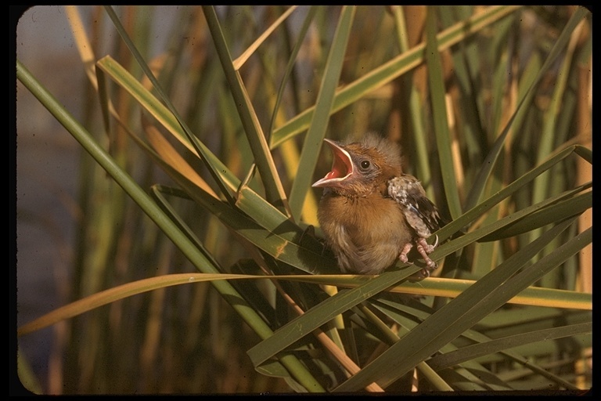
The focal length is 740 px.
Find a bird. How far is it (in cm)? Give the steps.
Location: (375, 208)
Edge pixels: (347, 144), (425, 276)
Size in pixels = √((425 - 347)² + (276 - 144)²) = 153 px
Actual size ≈ 8.5 cm
Depth = focal length · actual size / size in pixels = 740 · 8.5 / 153 = 41.1 cm
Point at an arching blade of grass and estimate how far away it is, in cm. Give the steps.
Location: (162, 222)
Edge pixels: (16, 65), (319, 389)
Size in pixels = √((319 - 16)² + (389 - 65)²) = 444 px
Actual size ≈ 24.2 cm
Depth = focal length · actual size / size in pixels = 740 · 24.2 / 444 = 40.3 cm
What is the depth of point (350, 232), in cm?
40.5
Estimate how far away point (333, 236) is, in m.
0.41
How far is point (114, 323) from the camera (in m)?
0.50
